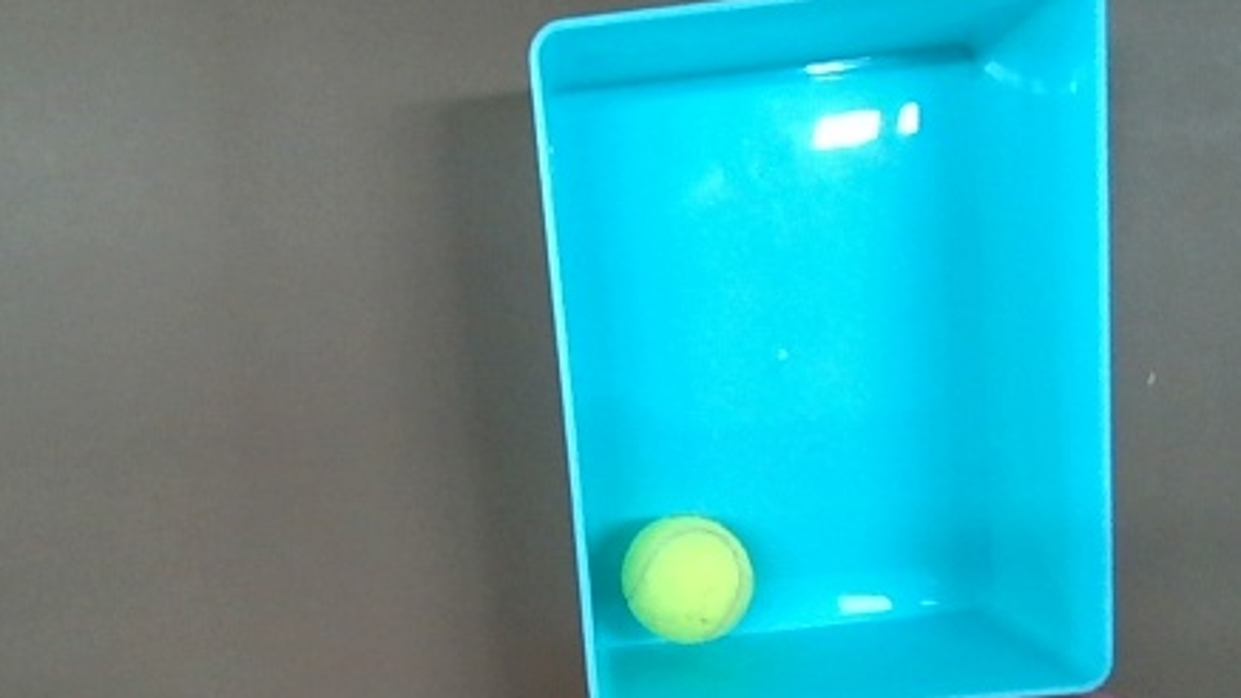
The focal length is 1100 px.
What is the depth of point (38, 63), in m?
0.56
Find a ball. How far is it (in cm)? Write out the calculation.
Position in the image: (685, 577)
Endpoints: (620, 580), (753, 580)
Apparent size = 753 - 620 = 133 px
Physical size ≈ 6.5 cm
Distance = focal length × physical size / apparent size = 1100 × 6.5 / 133 = 53.8 cm
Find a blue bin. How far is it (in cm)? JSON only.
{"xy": [822, 682], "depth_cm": 53.5}
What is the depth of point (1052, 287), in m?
0.51
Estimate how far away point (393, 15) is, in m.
0.56
